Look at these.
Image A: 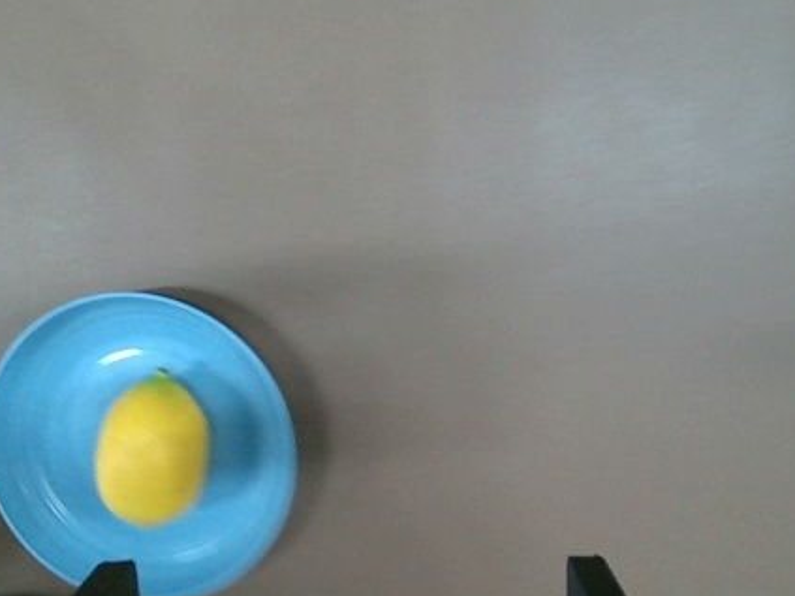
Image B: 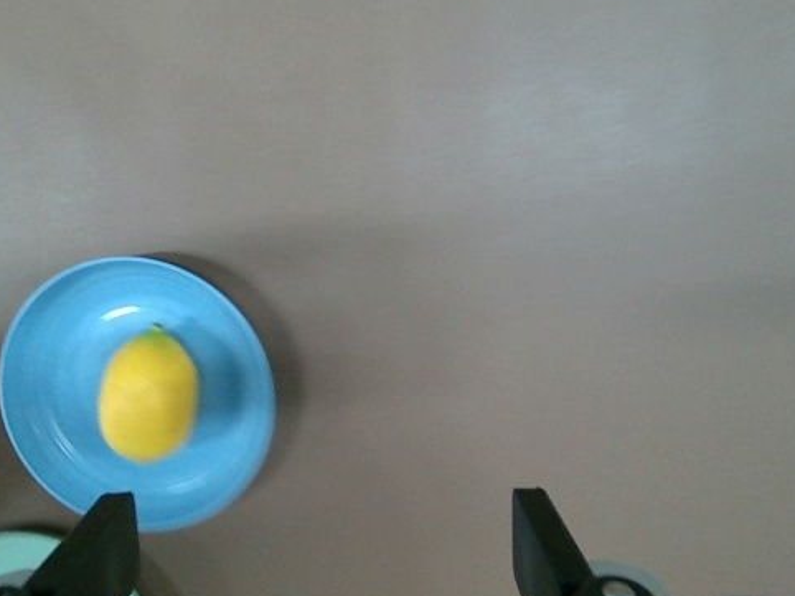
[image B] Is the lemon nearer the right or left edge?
left

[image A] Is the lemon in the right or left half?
left

